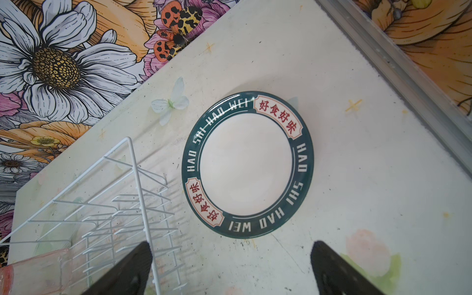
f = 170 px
Operator: On which side should I place a label so it sits over the dish rack at (109, 246), left or right? Return JSON.
Robot: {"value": "left"}
Operator: Which of the image's two halves, right or left, should you print if you want the part of the dish rack at (109, 246) in the print? Return JSON.
Robot: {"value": "left"}
